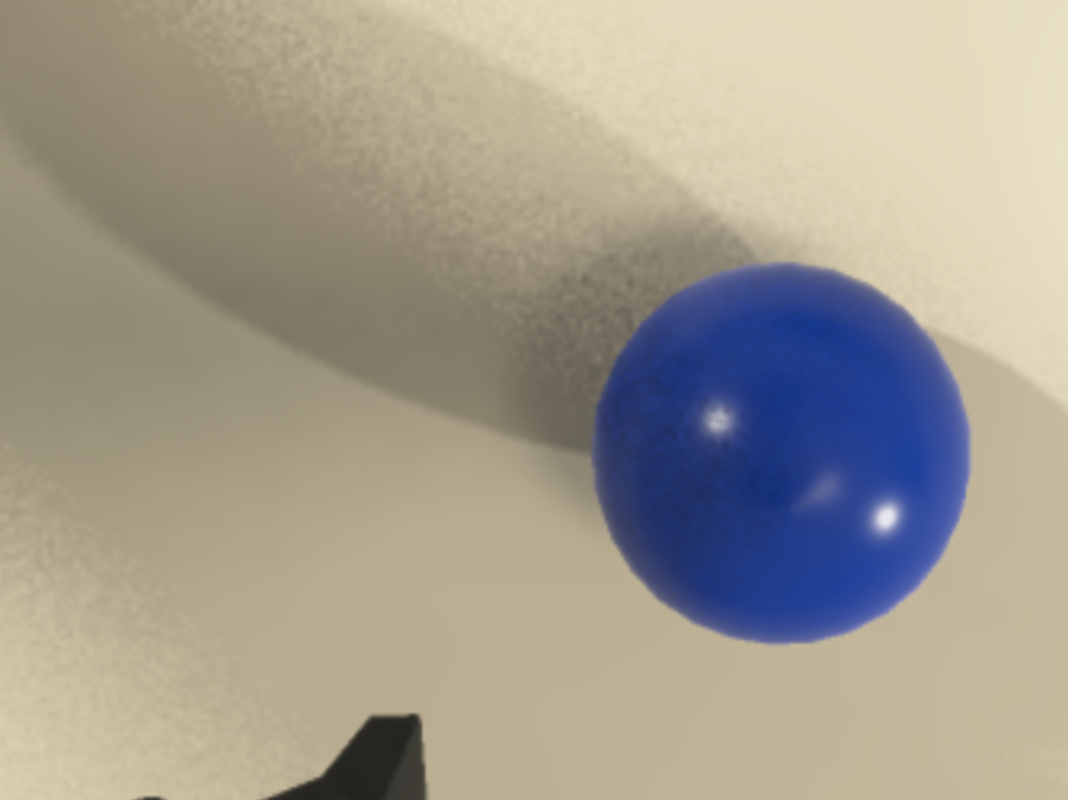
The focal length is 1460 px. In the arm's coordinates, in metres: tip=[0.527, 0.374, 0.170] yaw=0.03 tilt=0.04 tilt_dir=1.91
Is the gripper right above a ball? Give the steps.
Ball: at (781, 452)
Spot straight below the gripper: (773, 521)
Offset right in the image ≈ 0.002 m
Offset up in the image ≈ 0.011 m
Image right, in the arm's axes = (cos(yaw), sin(yaw)) = (cos(0.03), sin(0.03)) = (1.000, 0.030)
Image up, in the arm's axes = (-sin(yaw), cos(yaw)) = (-0.030, 1.000)
Move = offset right × image right + offset up × image up = 0.002 × (1.000, 0.030) + 0.011 × (-0.030, 1.000) = (0.002, 0.011) m
Goal = tip + move = (0.527, 0.374) + (0.002, 0.011) = (0.529, 0.385) m
Length of the move = √(0.002² + 0.011²) = 0.011 m
Lined up (within 0.02 m)? 0.011 < 0.02, so yes
